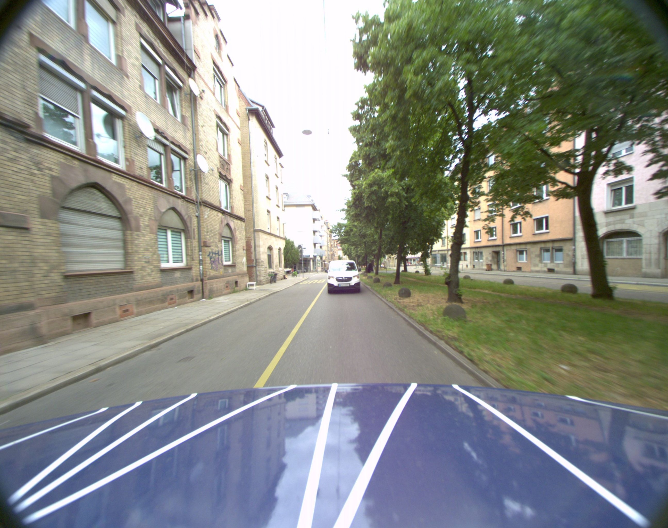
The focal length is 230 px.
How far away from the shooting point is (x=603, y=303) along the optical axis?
732 cm

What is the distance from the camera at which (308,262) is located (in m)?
57.4

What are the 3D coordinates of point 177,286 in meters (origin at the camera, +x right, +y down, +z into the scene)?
(-6.62, 0.81, 9.83)

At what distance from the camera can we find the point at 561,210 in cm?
1931

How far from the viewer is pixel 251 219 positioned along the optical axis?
1954 centimetres

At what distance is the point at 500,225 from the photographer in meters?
26.9

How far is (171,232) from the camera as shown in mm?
9963

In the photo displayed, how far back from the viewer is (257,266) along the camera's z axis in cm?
1975

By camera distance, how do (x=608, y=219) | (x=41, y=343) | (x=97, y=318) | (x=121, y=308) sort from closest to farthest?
(x=41, y=343) → (x=97, y=318) → (x=121, y=308) → (x=608, y=219)

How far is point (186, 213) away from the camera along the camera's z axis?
10.6m

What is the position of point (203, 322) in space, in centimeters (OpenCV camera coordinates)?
(-416, 176, 739)

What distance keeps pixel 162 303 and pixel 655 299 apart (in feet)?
62.1

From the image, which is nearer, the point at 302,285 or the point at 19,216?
the point at 19,216

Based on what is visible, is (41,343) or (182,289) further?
(182,289)

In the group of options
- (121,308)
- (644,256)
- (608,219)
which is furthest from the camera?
(608,219)

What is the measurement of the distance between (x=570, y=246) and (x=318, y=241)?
42560mm

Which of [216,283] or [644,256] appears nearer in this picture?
[216,283]

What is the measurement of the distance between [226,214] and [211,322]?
27.2ft

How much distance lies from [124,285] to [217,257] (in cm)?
535

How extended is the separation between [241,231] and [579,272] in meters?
25.4

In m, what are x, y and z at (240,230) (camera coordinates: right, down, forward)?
(-6.41, -2.44, 15.91)

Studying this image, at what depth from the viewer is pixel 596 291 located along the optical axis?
296 inches

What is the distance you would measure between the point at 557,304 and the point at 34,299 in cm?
1414
